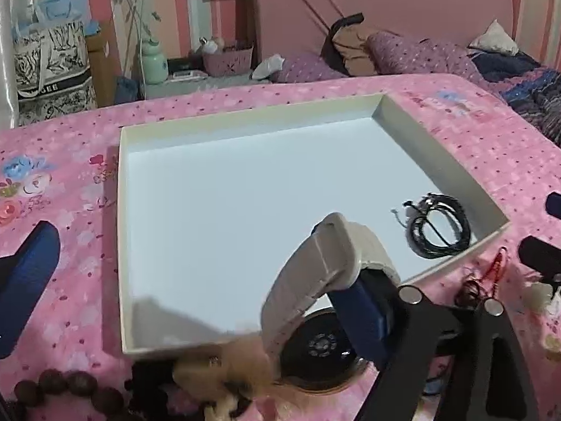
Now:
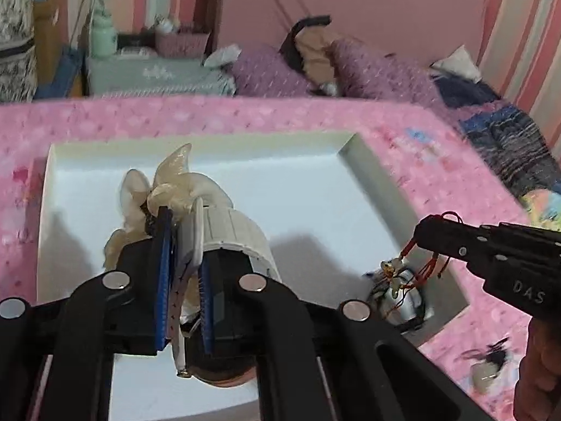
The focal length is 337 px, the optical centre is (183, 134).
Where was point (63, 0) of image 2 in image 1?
[111, 34]
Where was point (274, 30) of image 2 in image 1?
[312, 35]
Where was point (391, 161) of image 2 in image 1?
[423, 117]
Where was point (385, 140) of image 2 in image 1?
[415, 101]
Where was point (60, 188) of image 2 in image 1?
[132, 164]
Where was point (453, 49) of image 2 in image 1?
[486, 25]
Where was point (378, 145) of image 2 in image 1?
[409, 106]
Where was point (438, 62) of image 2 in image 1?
[475, 41]
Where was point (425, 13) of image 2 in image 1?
out of view
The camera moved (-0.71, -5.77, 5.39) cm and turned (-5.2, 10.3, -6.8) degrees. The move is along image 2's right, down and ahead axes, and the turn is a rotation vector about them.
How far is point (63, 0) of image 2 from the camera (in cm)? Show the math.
In image 1: (111, 34)
Lens distortion: too large to triangulate
Depth ≈ 107.5 cm
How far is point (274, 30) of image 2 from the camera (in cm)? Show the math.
In image 1: (312, 35)
Lens distortion: too large to triangulate
Depth ≈ 119.2 cm
